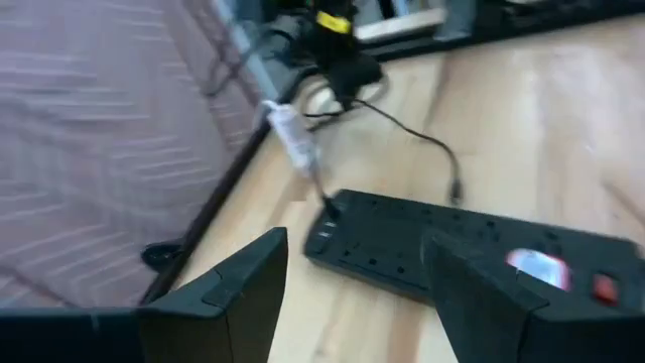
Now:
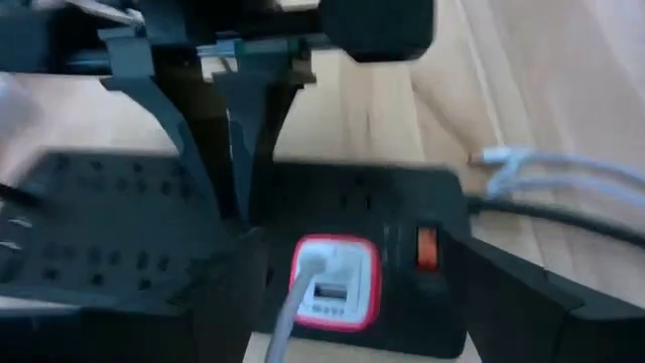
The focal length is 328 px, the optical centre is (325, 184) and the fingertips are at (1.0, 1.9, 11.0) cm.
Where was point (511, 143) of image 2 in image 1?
out of view
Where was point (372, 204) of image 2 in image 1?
[563, 253]
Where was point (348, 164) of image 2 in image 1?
[542, 224]
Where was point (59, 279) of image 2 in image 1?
[349, 257]
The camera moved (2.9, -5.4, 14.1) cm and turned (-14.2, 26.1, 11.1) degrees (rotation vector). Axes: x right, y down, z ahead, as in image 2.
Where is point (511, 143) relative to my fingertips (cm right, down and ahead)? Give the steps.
Match in image 1: out of view, so can't triangulate
Depth ≈ 20.4 cm
Right of the camera = (x - centre x) × depth / focal length = (511 - 325) × 20.4 / 328 = 11.6 cm
Down from the camera = (y - centre y) × depth / focal length = (143 - 184) × 20.4 / 328 = -2.5 cm
From the fingertips = (right, down, depth) - fingertips = (11.6, -2.5, 20.4) - (1.0, 1.9, 11.0) = (10.6, -4.4, 9.4) cm
Between the fingers? no
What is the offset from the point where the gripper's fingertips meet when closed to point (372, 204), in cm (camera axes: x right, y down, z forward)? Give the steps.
Match in image 1: (563, 253)
Lens distortion: small
Corrected for the turn = (563, 253) rotated by (14.2, -26.1, -11.1) degrees = (381, 140)
Parallax in y = 140 - 204 = -64 px
Pixels from centre = 140 - 184 = -44 px
Depth = (focal length × move down - pixels from centre × move ahead) / parallax = (328 × (-5.4) - (-44) × 14.1) / (-64) = (-1771.2 - (-620.4)) / (-64) = -1150.8 / (-64) = 18.0 cm
Right of the camera = (x - centre x) × depth / focal length = (372 - 325) × 18.0 / 328 = 2.6 cm
Down from the camera = (y - centre y) × depth / focal length = (204 - 184) × 18.0 / 328 = 1.1 cm
From the fingertips = (right, down, depth) - fingertips = (2.6, 1.1, 18.0) - (1.0, 1.9, 11.0) = (1.6, -0.8, 7.0) cm
Between the fingers? no
